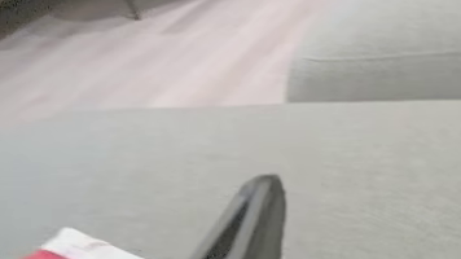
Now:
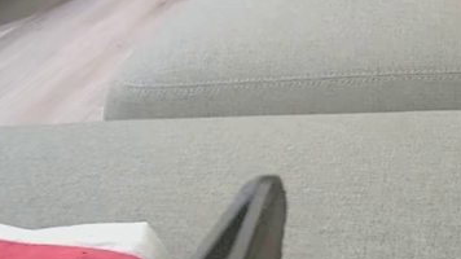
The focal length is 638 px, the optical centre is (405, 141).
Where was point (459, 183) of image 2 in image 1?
out of view
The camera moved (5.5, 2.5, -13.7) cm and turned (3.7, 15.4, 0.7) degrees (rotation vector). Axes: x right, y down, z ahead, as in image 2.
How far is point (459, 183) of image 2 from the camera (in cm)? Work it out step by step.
Match in image 1: out of view, so can't triangulate
Depth ≈ 41.2 cm
